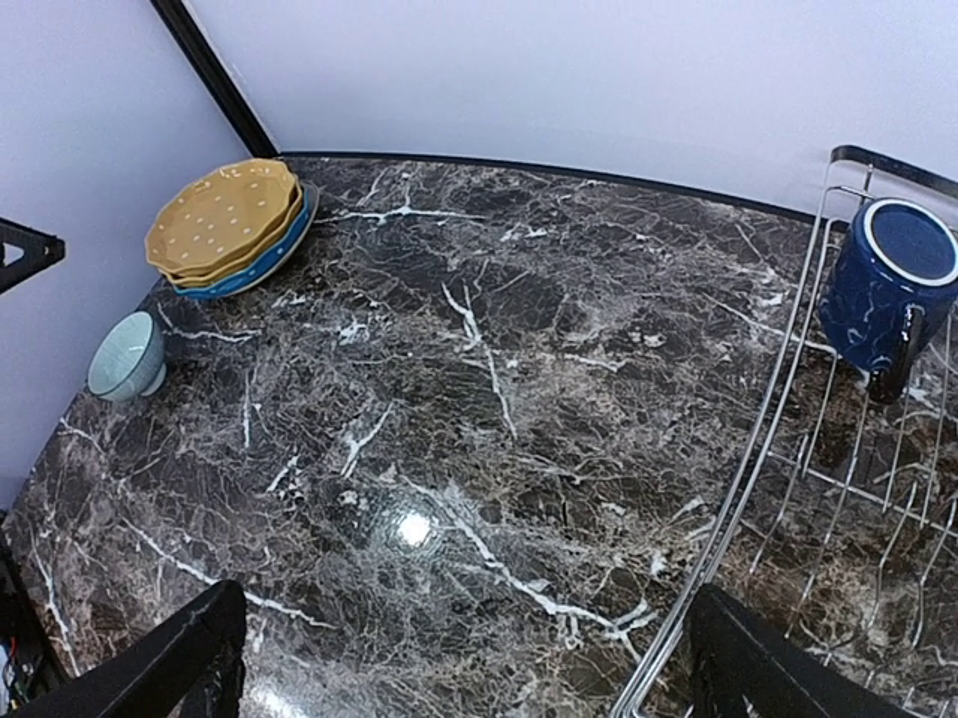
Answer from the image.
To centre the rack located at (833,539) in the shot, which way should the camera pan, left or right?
Right
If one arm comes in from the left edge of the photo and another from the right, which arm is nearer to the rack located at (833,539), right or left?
Right
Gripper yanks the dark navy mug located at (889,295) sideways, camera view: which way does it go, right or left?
Left
